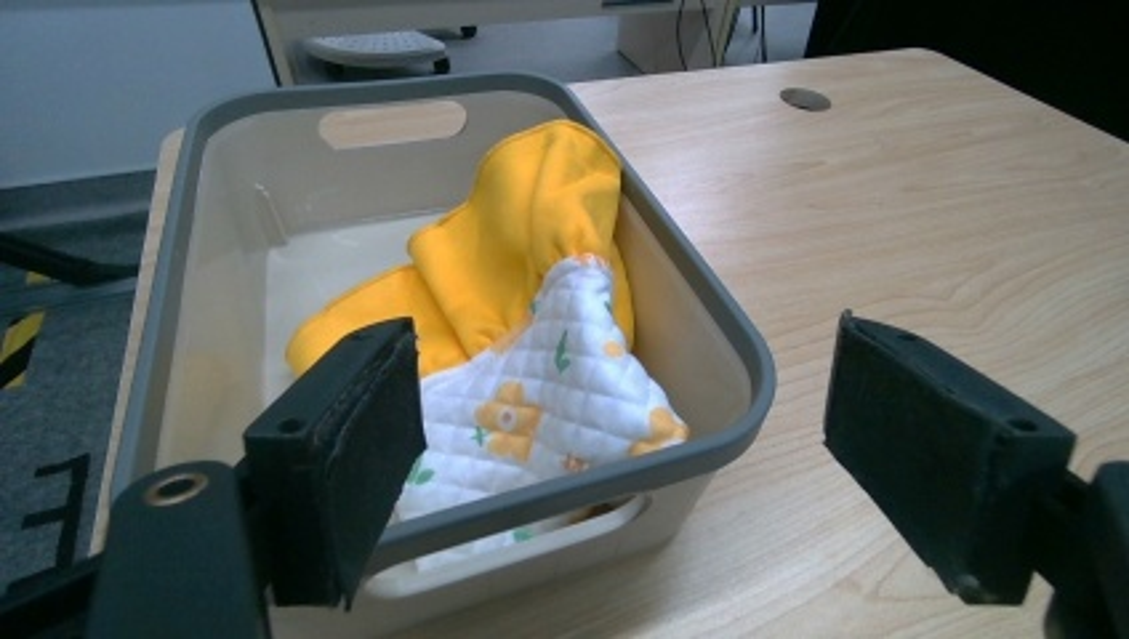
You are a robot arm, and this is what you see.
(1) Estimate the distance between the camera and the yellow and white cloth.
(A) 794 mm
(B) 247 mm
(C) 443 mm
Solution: B
